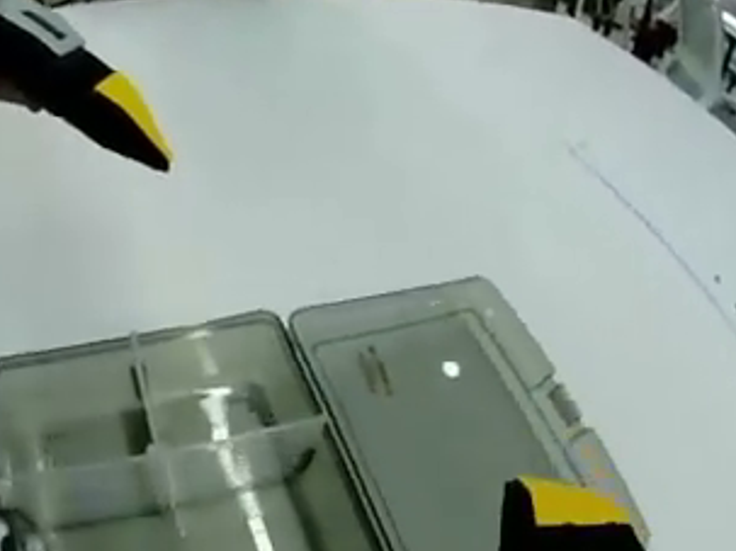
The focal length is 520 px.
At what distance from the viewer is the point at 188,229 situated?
0.941ft

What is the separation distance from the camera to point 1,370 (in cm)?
14.7

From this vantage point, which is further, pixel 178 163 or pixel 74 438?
pixel 178 163

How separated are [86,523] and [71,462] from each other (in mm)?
28

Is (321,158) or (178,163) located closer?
(178,163)

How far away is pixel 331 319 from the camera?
21.8 centimetres

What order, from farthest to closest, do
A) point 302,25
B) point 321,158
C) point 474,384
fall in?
point 302,25 → point 321,158 → point 474,384

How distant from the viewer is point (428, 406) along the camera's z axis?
0.21 meters

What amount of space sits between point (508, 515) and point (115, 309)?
209mm

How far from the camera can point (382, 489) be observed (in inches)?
6.90

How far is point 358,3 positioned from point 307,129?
42.9 cm

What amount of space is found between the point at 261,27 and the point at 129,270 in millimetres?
420

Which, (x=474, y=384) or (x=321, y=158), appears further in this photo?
(x=321, y=158)

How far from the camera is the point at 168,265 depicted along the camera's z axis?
26.3 cm

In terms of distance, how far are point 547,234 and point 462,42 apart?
1.328ft

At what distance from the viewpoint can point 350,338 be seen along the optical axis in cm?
22.2

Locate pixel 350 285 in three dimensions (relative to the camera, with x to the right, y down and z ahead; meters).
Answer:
(-0.009, 0.005, 0.285)

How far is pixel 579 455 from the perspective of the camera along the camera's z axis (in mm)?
209

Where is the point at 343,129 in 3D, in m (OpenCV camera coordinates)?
(-0.016, -0.117, 0.406)

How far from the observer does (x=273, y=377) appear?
0.21 metres

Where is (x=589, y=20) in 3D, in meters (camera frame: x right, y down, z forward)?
(1.863, -1.865, 3.398)

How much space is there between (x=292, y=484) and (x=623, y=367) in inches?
8.41

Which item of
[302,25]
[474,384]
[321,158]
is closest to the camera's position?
[474,384]
